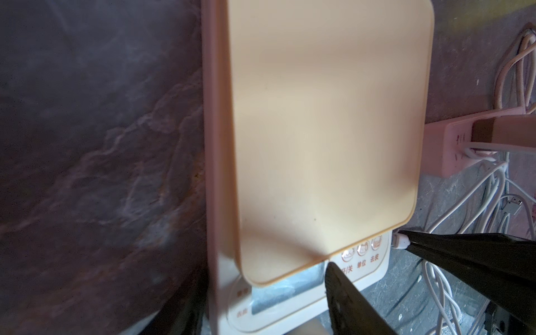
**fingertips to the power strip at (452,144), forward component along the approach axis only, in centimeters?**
Roughly 8.9 centimeters.

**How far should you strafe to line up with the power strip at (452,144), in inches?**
Probably 6.3 inches right.

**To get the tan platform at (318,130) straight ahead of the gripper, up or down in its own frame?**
Shift up.

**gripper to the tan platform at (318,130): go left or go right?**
Right, that's it.

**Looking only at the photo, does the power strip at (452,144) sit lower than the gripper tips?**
No.

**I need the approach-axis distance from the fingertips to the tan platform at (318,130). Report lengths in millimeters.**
17 millimeters along the approach axis.

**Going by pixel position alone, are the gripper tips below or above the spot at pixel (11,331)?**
In the picture, the gripper tips are above the spot at pixel (11,331).

